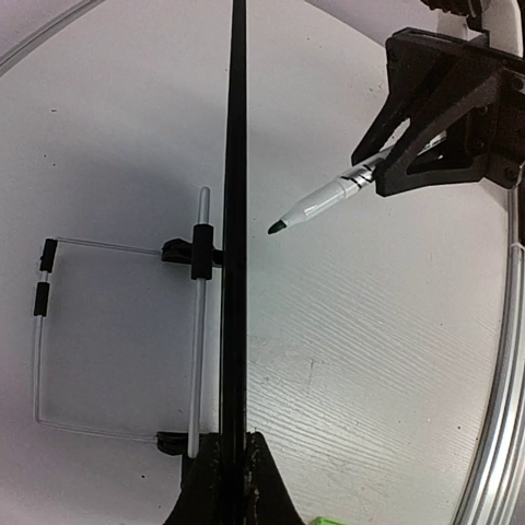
On which side, left or right, of the fingers is the marker at column 358, row 177?
right
How far ahead, along the approach direction, is the marker at column 358, row 177 from the gripper fingers? Give it in mm.
87 millimetres
